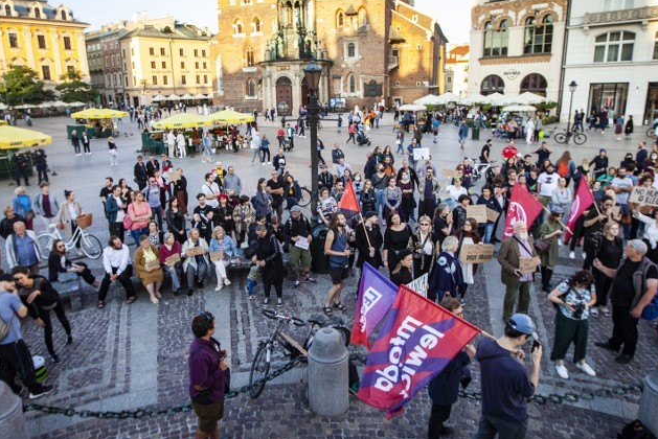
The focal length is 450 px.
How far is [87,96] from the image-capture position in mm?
58724

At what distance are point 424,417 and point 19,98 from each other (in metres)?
64.4

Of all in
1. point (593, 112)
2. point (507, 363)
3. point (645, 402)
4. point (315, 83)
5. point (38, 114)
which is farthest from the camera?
point (38, 114)

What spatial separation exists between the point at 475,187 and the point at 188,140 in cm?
1807

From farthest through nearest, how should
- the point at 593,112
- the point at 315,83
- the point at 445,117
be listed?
the point at 445,117 > the point at 593,112 > the point at 315,83

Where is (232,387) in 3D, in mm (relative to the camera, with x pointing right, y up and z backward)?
(-1360, -2348, -6394)

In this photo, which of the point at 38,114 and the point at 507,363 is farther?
the point at 38,114

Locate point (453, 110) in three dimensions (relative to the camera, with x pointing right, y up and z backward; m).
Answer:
(12.56, 11.14, -45.88)

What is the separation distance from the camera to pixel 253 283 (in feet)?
28.9

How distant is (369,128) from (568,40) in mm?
16401

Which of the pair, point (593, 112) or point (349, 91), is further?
point (349, 91)

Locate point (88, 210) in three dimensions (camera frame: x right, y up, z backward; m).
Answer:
(-8.07, 0.31, -14.78)

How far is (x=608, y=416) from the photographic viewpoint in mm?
5904

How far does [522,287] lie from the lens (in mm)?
7746

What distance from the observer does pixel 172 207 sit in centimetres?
1039

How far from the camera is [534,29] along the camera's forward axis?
36373mm

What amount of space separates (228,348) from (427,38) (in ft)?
174

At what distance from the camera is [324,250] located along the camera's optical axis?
8979 mm

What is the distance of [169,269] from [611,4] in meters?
37.1

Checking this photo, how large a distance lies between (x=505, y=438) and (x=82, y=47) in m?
86.3

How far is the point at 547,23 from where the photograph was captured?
35677 millimetres

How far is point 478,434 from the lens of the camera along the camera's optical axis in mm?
4593
